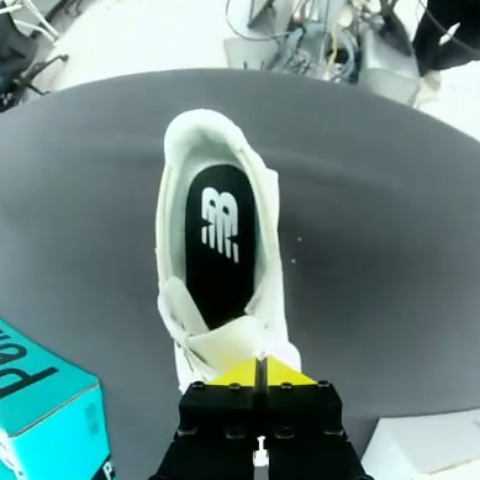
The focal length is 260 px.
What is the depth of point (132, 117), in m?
0.256
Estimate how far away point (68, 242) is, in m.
0.253
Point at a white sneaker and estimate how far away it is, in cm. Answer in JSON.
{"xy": [217, 214], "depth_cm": 20.3}
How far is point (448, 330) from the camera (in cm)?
23.2
